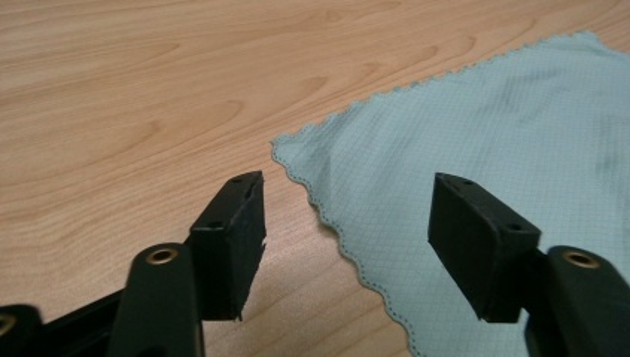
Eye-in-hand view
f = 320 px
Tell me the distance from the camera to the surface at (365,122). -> 16.5 centimeters
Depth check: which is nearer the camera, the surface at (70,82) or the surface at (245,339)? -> The surface at (245,339)
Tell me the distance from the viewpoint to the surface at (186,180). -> 14.1 centimeters
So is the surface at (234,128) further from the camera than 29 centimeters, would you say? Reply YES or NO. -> NO
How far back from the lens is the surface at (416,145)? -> 16.1 centimeters
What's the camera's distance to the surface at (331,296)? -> 11.7 centimeters
